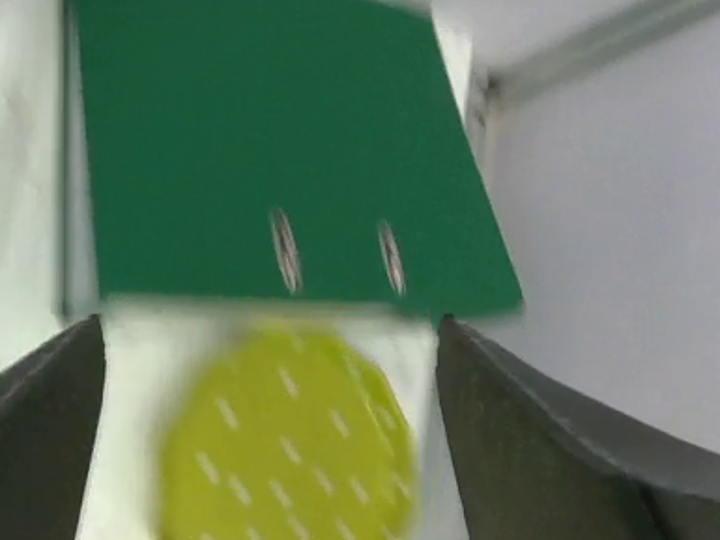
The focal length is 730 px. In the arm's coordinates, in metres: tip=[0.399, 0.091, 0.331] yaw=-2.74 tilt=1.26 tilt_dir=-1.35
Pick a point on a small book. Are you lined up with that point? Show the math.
Small book: at (268, 150)
Where the gripper would land if lowered straight down: (7, 445)
Gap right in the image ≈ 0.131 m
Gap up in the image ≈ 0.182 m
Image right, in the arm's axes = (cos(yaw), sin(yaw)) = (cos(-2.74), sin(-2.74)) = (-0.920, -0.391)
Image up, in the arm's axes = (-sin(yaw), cos(yaw)) = (0.391, -0.920)
Move = gap right × image right + gap up × image up = 0.131 × (-0.920, -0.391) + 0.182 × (0.391, -0.920) = (-0.049, -0.219) m
New position = tip + move = (0.399, 0.091) + (-0.049, -0.219) = (0.350, -0.128) m
Length of the move = √((-0.049)² + (-0.219)²) = 0.224 m
Lined up (within 0.02 m)? 0.224 ≥ 0.02, so no
